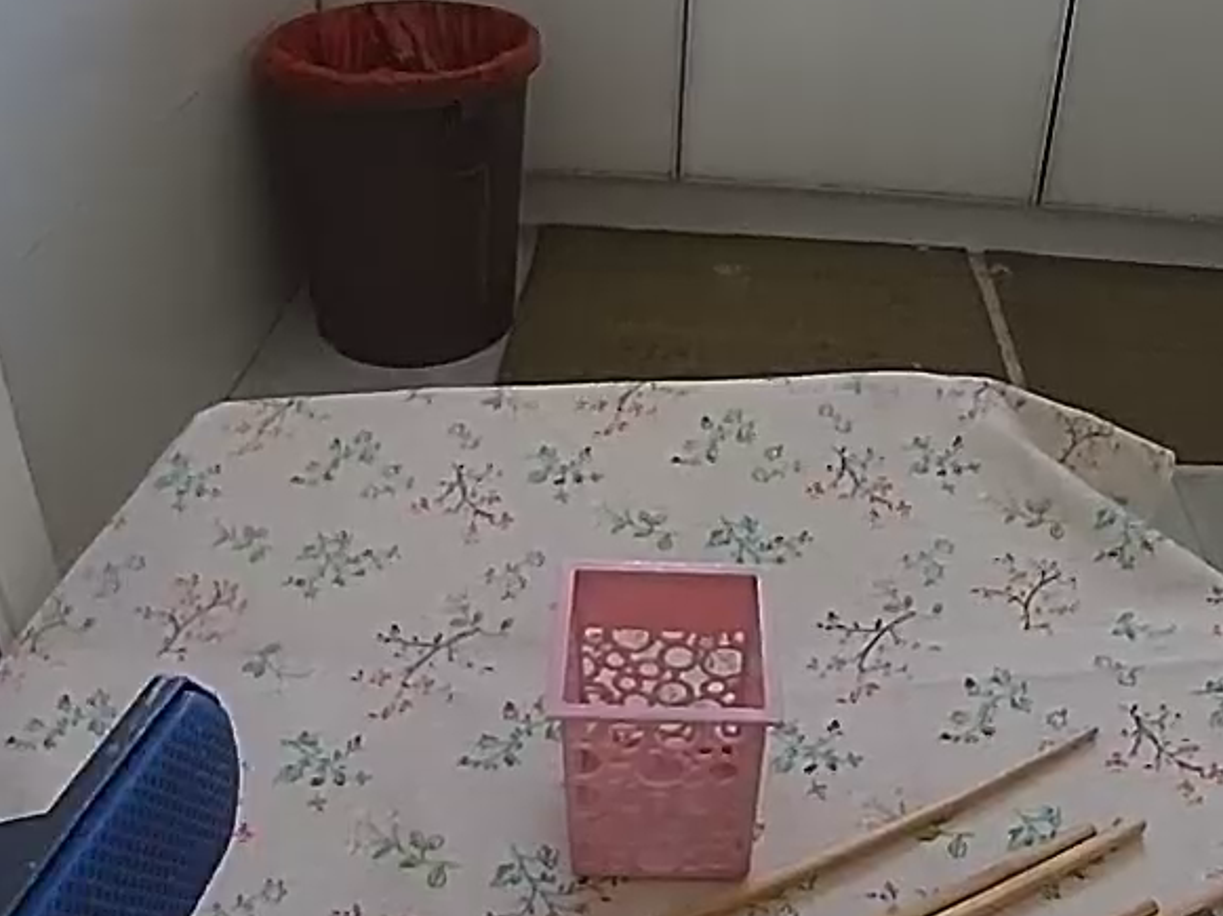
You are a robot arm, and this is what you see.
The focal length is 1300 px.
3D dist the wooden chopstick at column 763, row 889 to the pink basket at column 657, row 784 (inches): 2.7
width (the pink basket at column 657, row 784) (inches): 2.8
